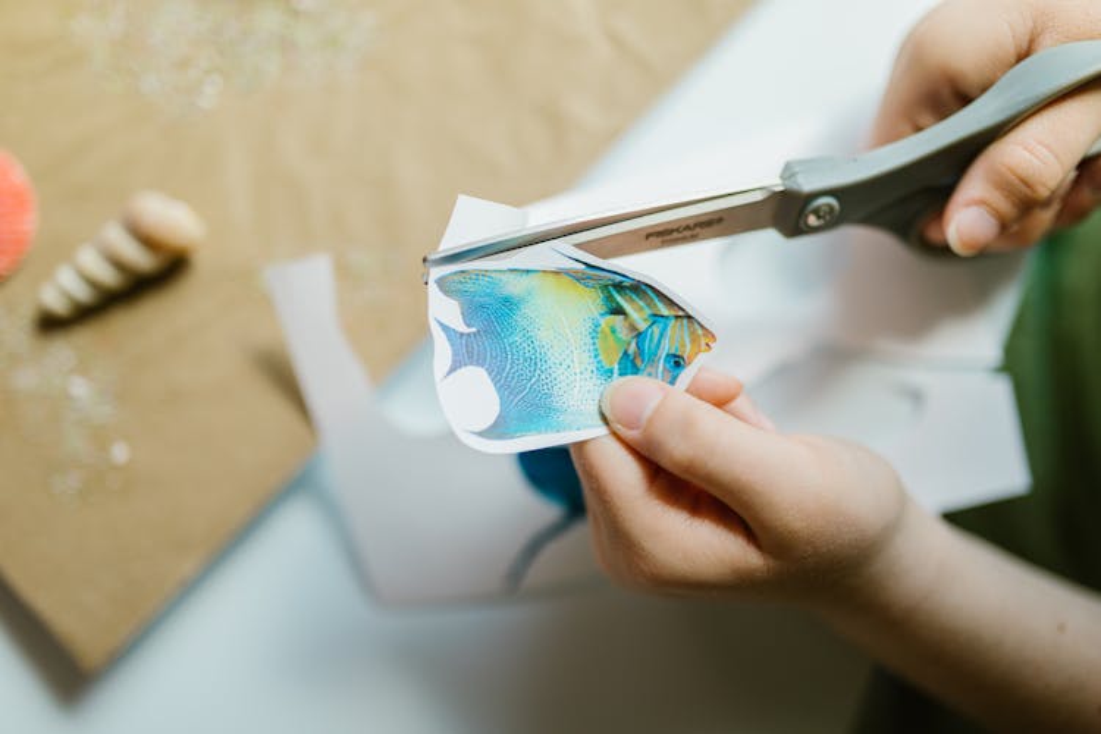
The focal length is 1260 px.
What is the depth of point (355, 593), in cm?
46.3
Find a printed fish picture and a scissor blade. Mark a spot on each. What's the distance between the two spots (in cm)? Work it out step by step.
Printed fish picture: pixel (551, 345), depth ≈ 32.4 cm
Scissor blade: pixel (636, 228), depth ≈ 33.2 cm
Difference across the image ≈ 3.8 cm
Depth difference = 33.2 - 32.4 = 0.8 cm
Distance = sqrt(difference across the image^2 + depth difference^2) = sqrt(3.8^2 + 0.8^2) = 3.9 cm
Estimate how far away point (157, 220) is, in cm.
44.8
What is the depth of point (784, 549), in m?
0.332
